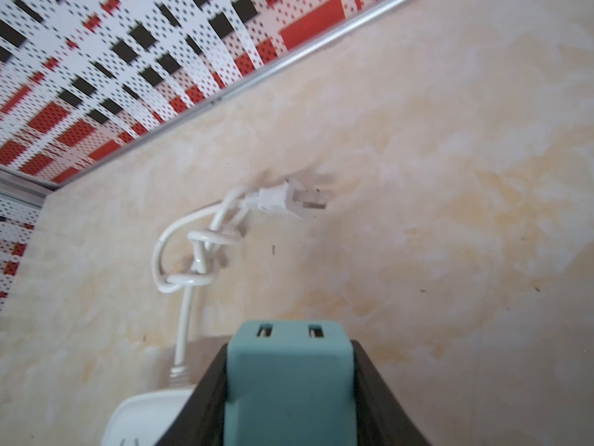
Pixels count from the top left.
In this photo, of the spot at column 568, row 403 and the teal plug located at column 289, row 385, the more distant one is the spot at column 568, row 403.
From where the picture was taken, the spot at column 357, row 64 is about 19.9cm away.
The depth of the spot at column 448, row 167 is 14.2cm.
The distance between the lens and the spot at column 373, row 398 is 7.1cm.
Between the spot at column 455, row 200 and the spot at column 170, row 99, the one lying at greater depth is the spot at column 170, row 99.
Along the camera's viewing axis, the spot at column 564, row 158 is 12.2cm out.
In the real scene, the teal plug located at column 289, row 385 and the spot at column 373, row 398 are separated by 2.4cm, point to point.
